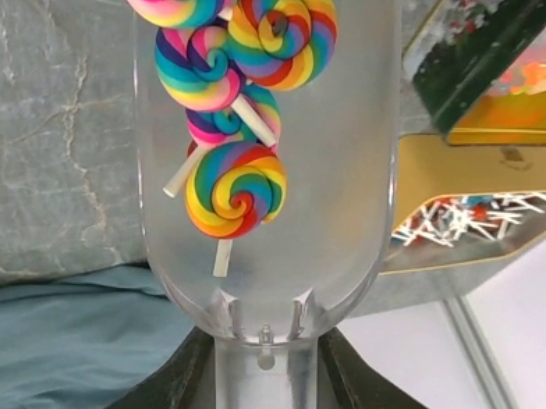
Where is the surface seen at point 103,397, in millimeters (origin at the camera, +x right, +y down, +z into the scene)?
(-162, 184, 505)

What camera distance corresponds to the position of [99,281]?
0.40 meters

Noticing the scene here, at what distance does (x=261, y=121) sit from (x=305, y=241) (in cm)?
3.0

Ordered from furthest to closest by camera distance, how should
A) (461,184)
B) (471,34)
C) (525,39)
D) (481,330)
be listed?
(481,330) > (461,184) > (471,34) > (525,39)

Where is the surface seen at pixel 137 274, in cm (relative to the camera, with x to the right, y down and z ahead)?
(-10.0, 5.2, 40.0)

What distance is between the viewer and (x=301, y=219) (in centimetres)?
12.6

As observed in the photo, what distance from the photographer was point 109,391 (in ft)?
1.65

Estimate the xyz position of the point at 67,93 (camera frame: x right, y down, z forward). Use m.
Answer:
(-0.093, -0.050, 0.250)

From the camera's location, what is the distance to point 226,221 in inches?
4.69

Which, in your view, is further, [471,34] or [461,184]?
[461,184]

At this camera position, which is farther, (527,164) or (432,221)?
(432,221)

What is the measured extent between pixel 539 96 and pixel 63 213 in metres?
0.29

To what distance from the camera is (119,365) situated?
0.46m

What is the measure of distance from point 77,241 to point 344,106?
0.913ft

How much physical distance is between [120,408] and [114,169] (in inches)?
9.35

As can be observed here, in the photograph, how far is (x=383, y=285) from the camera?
25.14 inches

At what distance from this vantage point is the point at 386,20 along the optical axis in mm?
124

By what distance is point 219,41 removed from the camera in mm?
109

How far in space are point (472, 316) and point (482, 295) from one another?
40 millimetres

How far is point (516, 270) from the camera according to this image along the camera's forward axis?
0.74m

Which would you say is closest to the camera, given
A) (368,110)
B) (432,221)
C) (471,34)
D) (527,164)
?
(368,110)

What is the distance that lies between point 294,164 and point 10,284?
1.059 feet

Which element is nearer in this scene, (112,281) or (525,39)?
(525,39)
